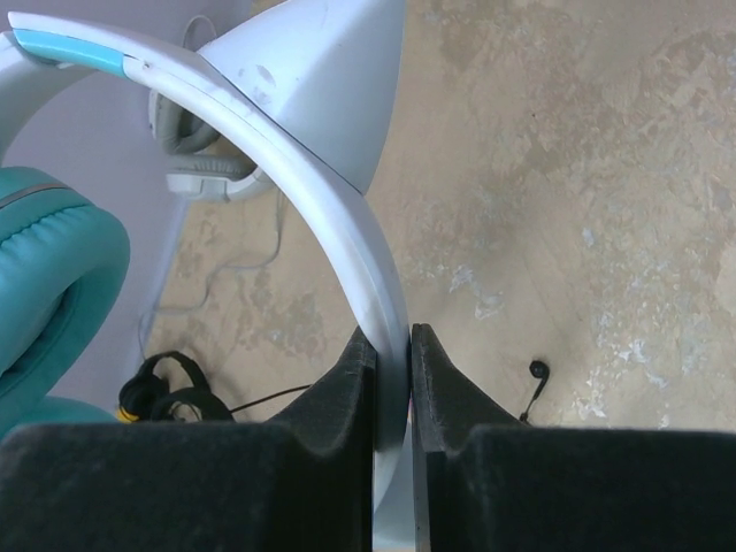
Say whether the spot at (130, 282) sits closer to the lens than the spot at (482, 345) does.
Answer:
no
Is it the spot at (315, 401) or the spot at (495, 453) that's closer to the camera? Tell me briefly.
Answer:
Pretty sure it's the spot at (495, 453).
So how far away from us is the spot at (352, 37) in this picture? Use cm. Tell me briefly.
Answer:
Close to 11.5 cm.
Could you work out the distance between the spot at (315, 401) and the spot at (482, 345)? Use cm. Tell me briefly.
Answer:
I get 40.9 cm.
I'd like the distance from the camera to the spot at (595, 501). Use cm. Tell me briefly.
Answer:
Estimated at 3.0 cm.
